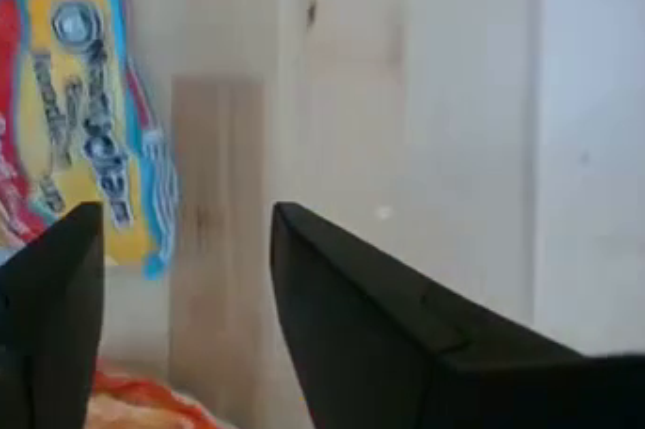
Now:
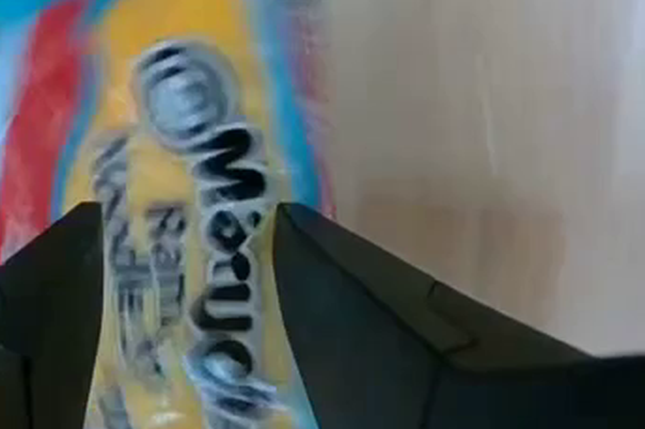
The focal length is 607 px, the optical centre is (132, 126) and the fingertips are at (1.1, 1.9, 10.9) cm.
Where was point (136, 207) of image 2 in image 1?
[59, 85]
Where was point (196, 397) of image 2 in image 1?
[89, 167]
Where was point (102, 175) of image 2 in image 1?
[39, 73]
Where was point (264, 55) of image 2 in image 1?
[110, 1]
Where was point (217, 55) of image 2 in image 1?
[88, 3]
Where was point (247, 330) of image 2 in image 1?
[109, 129]
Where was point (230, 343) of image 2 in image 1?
[102, 136]
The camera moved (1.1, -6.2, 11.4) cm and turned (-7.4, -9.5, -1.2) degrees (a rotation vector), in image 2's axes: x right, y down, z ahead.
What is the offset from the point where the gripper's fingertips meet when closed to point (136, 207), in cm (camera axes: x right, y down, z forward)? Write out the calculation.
Same point in image 1: (59, 85)
Lens distortion: small
Corrected for the turn = (59, 85) rotated by (7.4, 9.5, 1.2) degrees = (161, 5)
Disparity in y = 5 - 207 = -202 px
Pixels from centre = 5 - 126 = -121 px
Depth = (focal length × move down - pixels from centre × move ahead) / disparity = (607 × (-6.2) - (-121) × 11.4) / (-202) = (-3763.4 - (-1379.4)) / (-202) = -2384 / (-202) = 11.8 cm
Right of the camera = (x - centre x) × depth / focal length = (136 - 132) × 11.8 / 607 = 0.1 cm
Down from the camera = (y - centre y) × depth / focal length = (207 - 126) × 11.8 / 607 = 1.6 cm
From the fingertips = (right, down, depth) - fingertips = (0.1, 1.6, 11.8) - (1.1, 1.9, 10.9) = (-1.0, -0.3, 0.9) cm
Between the fingers? maybe
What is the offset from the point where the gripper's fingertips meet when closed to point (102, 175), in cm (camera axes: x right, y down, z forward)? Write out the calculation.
Same point in image 1: (39, 73)
Lens distortion: small
Corrected for the turn = (39, 73) rotated by (7.4, 9.5, 1.2) degrees = (142, -7)
Disparity in y = -7 - 175 = -182 px
Pixels from centre = -7 - 126 = -133 px
Depth = (focal length × move down - pixels from centre × move ahead) / disparity = (607 × (-6.2) - (-133) × 11.4) / (-182) = (-3763.4 - (-1516.2)) / (-182) = -2247.2 / (-182) = 12.3 cm
Right of the camera = (x - centre x) × depth / focal length = (102 - 132) × 12.3 / 607 = -0.6 cm
Down from the camera = (y - centre y) × depth / focal length = (175 - 126) × 12.3 / 607 = 1.0 cm
From the fingertips = (right, down, depth) - fingertips = (-0.6, 1.0, 12.3) - (1.1, 1.9, 10.9) = (-1.7, -0.9, 1.4) cm
Between the fingers? no
